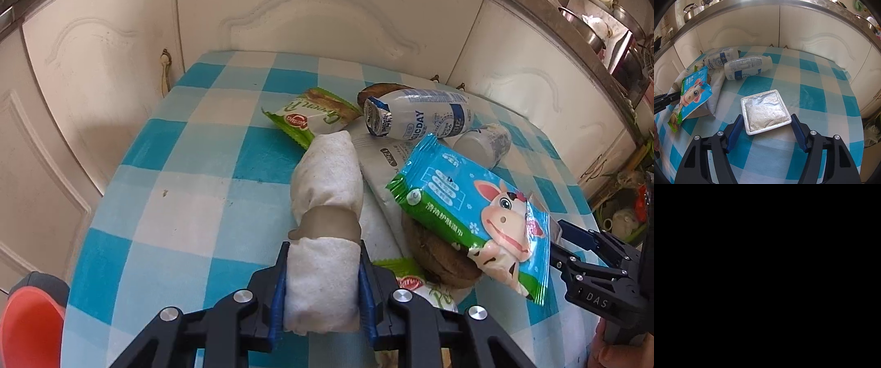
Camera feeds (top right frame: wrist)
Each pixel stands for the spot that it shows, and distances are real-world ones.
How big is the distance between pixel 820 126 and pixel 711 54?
10.64 inches

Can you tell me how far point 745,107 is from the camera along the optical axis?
126mm

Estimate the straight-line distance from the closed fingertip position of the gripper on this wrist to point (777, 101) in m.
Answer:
0.028

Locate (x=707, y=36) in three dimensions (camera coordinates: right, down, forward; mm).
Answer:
(-288, -270, 272)

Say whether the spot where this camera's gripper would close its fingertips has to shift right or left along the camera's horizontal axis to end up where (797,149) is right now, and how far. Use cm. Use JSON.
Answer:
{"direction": "right", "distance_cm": 3.8}

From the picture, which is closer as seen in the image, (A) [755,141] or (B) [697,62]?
(A) [755,141]

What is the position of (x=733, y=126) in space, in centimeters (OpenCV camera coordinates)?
(-3.8, 3.6, 8.6)

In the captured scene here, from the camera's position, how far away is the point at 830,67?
21.8cm

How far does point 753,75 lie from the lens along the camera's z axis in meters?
0.172

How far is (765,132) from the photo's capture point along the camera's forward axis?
0.112 metres

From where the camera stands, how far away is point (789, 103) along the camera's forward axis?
0.142 metres

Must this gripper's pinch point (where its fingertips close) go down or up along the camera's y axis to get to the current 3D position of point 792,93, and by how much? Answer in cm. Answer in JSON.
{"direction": "up", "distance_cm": 3.7}

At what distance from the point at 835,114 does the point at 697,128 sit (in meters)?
0.249

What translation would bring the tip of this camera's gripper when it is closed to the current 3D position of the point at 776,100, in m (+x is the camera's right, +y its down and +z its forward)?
(0.012, -0.026, 0.005)

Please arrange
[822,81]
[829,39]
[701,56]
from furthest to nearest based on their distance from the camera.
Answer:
[701,56], [829,39], [822,81]

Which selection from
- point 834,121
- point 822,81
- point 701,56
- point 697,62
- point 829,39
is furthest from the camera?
point 701,56

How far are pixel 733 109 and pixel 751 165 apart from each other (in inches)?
3.58

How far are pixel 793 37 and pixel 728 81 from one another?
247 mm

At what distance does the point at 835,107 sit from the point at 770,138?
0.133 meters

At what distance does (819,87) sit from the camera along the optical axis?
16.3cm

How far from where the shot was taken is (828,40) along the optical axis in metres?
0.204

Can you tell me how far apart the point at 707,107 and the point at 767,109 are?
0.319 ft

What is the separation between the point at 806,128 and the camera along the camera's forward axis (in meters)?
0.082

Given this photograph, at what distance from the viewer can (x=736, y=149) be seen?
96 mm

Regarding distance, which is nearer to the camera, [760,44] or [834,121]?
[834,121]

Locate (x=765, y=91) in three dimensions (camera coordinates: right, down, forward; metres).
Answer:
(-0.004, -0.004, 0.157)
